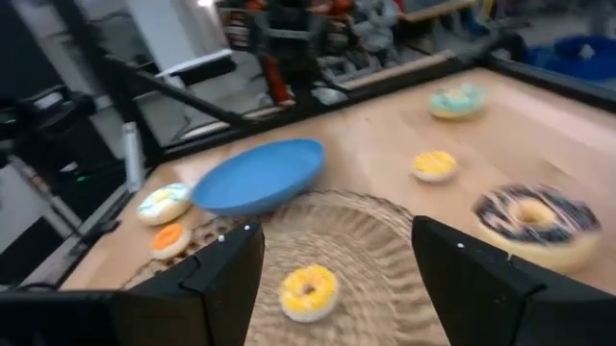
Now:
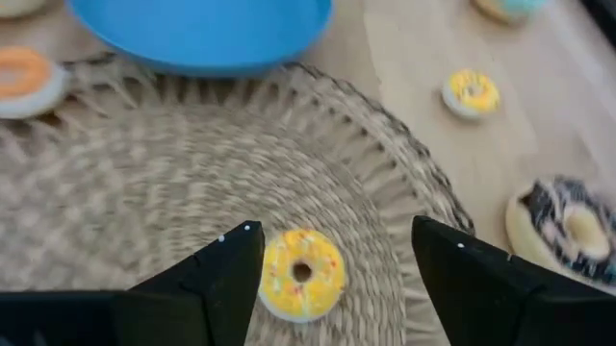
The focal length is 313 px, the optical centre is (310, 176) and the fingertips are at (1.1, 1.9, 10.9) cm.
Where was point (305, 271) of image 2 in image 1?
[312, 291]
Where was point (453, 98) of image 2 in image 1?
[419, 172]
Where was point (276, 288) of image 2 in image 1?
[288, 297]
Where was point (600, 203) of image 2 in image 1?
[538, 191]
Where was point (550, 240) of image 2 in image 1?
[496, 227]
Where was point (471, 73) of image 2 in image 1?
[428, 153]
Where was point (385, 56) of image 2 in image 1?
[374, 169]
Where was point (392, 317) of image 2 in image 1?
[383, 314]
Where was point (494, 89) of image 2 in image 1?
[448, 156]
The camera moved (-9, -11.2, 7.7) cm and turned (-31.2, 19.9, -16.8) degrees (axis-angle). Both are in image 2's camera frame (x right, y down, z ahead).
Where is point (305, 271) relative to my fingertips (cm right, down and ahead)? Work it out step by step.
Match in image 1: (312, 291)
Lens distortion: small
With the camera's turn undone = (312, 291) rotated by (31.2, -19.9, 16.8) degrees = (191, 96)
Shift in y = 96 - 271 = -175 px
Pixels from centre = 96 - 176 = -80 px
Depth = (focal length × move down - pixels from centre × move ahead) / shift = (313 × (-11.2) - (-80) × 7.7) / (-175) = (-3505.6 - (-616)) / (-175) = -2889.6 / (-175) = 16.5 cm
Right of the camera = (x - centre x) × depth / focal length = (305 - 310) × 16.5 / 313 = -0.3 cm
Down from the camera = (y - centre y) × depth / focal length = (271 - 176) × 16.5 / 313 = 5.0 cm
From the fingertips = (right, down, depth) - fingertips = (-0.3, 5.0, 16.5) - (1.1, 1.9, 10.9) = (-1.4, 3.1, 5.6) cm
Would the fingertips close on that exact spot? no
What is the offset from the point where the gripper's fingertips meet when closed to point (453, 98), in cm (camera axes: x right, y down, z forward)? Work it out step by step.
Match in image 1: (419, 172)
Lens distortion: small
With the camera's turn undone = (419, 172) rotated by (31.2, -19.9, 16.8) degrees = (336, 9)
Shift in x = 336 - 453 = -117 px
Pixels from centre = 336 - 310 = 26 px
Depth = (focal length × move right - pixels from centre × move ahead) / shift = (313 × (-9) - 26 × 7.7) / (-117) = (-2817 - 200.2) / (-117) = -3017.2 / (-117) = 25.8 cm
Right of the camera ≈ 12.0 cm
Down from the camera ≈ -6.5 cm
From the fingertips = (right, down, depth) - fingertips = (12.0, -6.5, 25.8) - (1.1, 1.9, 10.9) = (10.9, -8.4, 14.9) cm
Would the fingertips close on that exact spot? no
